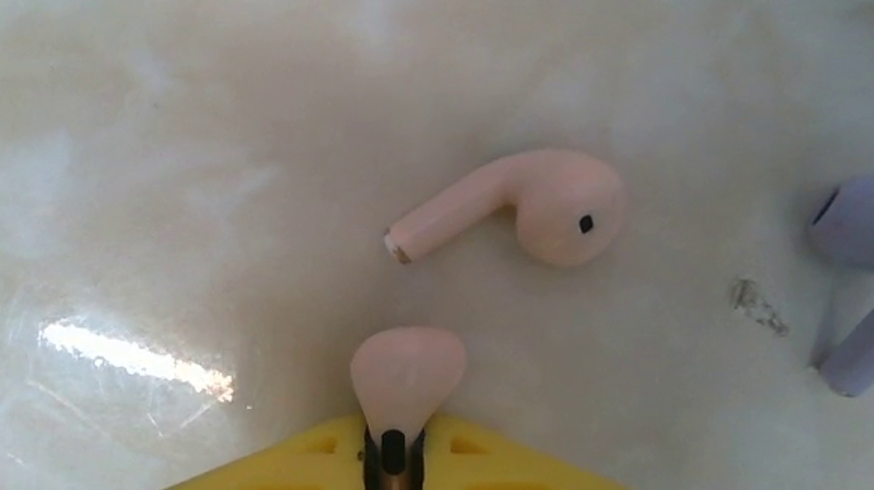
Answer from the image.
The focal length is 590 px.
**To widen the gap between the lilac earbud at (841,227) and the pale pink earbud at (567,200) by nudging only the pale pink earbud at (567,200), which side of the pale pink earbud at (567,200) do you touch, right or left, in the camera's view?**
right

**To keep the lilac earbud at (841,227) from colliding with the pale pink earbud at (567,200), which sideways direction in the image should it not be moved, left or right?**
left

